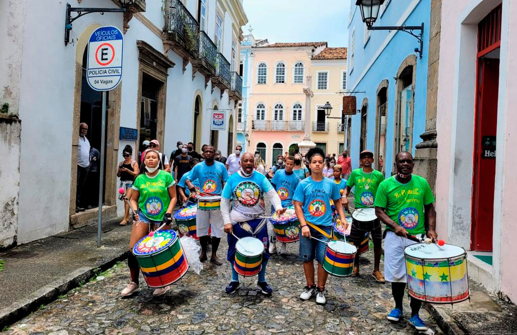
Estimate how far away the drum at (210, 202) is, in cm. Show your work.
Endpoints: (197, 202), (220, 202)
Real size ≈ 33.8 cm
Apparent size = 220 - 197 = 23 px
Focal length ≈ 430 px
Distance = focal length * real size / apparent size = 430 * 33.8 / 23 = 631.9 cm
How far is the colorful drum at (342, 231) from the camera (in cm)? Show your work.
Endpoints: (348, 216), (348, 241)
Real size ≈ 33.4 cm
Apparent size = 241 - 216 = 25 px
Distance = focal length * real size / apparent size = 430 * 33.4 / 25 = 574.5 cm
